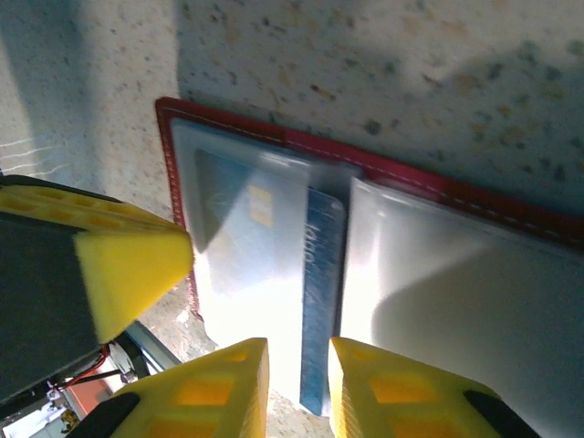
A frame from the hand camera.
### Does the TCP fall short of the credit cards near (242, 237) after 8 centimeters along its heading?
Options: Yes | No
No

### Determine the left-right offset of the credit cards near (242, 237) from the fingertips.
1.9 centimeters left.

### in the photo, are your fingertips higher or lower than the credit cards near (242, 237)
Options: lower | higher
lower

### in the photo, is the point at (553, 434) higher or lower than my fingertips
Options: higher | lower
lower

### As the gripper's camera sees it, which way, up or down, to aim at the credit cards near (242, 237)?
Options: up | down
up

